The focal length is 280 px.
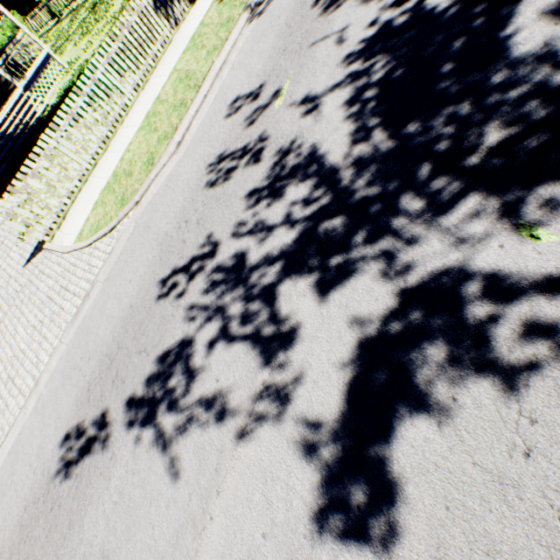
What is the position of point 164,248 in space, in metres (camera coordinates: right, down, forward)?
(-2.08, -0.56, 5.06)

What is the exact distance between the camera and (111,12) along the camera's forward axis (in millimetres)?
15469

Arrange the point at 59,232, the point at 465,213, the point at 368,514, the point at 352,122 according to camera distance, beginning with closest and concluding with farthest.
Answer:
the point at 368,514
the point at 465,213
the point at 352,122
the point at 59,232

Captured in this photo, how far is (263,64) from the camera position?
5.80 m

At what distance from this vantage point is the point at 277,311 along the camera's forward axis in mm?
3469

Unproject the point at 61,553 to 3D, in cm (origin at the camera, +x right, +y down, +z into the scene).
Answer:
(-289, 362, 370)

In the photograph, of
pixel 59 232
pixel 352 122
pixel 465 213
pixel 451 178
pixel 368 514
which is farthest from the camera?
pixel 59 232

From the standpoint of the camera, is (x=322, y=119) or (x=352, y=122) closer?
(x=352, y=122)

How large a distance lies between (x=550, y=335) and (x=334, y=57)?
5073mm

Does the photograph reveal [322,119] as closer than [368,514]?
No

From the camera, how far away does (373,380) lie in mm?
2695

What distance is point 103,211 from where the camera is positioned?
21.8ft

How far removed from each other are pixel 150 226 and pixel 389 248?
4602mm

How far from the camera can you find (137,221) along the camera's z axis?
5863mm

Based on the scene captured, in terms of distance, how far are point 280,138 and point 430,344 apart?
3.86 m

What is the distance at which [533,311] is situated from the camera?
91.4 inches

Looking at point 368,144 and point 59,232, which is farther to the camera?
point 59,232

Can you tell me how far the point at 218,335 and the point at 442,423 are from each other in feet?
8.71

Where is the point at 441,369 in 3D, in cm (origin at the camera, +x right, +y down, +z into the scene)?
(142, 79, 247)

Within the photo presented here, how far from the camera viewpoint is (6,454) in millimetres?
5086

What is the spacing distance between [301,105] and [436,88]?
2.06 metres

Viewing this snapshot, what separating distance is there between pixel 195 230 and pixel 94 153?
227 inches

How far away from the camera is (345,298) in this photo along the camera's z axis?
3.12 metres
